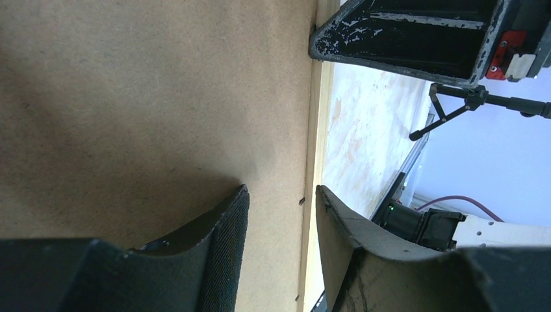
Question: Which is closer to the camera if you compare the brown board at (143, 97) and the light wood rail at (318, 130)?
[a] the light wood rail
[b] the brown board
Answer: b

Question: How far away does pixel (310, 57) sit from the point where this was shot?
[a] 340 millimeters
[b] 166 millimeters
Answer: b

Question: Need depth of pixel (294, 95) from the camera.
[a] 166 millimeters
[b] 322 millimeters
Answer: a

Question: How far off is the light wood rail at (318, 130) from pixel (17, 170)?
[a] 77 millimeters
[b] 157 millimeters
Answer: b

